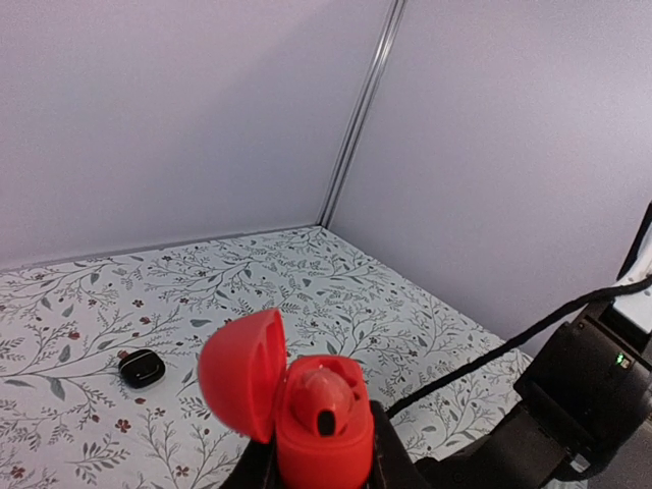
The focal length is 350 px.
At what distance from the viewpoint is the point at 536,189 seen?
67.6 cm

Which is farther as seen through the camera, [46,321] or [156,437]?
[46,321]

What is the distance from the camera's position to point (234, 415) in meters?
0.061

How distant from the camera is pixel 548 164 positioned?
65.0 cm

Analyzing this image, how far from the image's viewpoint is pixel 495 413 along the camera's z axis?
47.0cm

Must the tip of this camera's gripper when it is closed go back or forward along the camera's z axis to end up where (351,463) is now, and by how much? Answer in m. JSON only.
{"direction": "back", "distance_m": 0.035}

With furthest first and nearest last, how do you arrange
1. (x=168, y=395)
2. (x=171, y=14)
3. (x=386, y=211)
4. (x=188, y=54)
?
(x=386, y=211) → (x=188, y=54) → (x=171, y=14) → (x=168, y=395)

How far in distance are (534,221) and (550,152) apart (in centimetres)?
16.2

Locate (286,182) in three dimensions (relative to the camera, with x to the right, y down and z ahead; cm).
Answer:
(-8.9, -14.1, 85.2)

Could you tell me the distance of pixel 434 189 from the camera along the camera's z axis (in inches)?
32.82

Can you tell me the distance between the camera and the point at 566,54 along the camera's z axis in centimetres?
57.3

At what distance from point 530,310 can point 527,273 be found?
8.9 cm

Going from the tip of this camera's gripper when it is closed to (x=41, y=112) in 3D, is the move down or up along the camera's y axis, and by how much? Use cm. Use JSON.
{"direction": "up", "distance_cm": 23.5}

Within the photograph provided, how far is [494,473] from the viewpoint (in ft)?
0.400

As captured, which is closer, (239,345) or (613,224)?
(239,345)

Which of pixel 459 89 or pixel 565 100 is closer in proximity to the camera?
pixel 565 100

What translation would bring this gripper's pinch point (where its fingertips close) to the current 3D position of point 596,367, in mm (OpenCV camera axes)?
(157, 21, 54)

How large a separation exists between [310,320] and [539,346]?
56.8 cm

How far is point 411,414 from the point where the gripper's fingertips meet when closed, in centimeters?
41.0

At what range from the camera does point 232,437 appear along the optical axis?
1.058 ft

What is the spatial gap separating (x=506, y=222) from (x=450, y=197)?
0.152m

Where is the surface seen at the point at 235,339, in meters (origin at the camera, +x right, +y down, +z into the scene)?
(-0.018, 0.021, 0.069)

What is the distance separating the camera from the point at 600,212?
1.921 feet

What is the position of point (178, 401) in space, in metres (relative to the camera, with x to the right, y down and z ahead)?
(-0.162, 0.183, 0.340)

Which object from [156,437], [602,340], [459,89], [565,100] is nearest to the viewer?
[602,340]

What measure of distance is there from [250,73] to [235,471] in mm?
679

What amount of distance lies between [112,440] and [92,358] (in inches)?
4.70
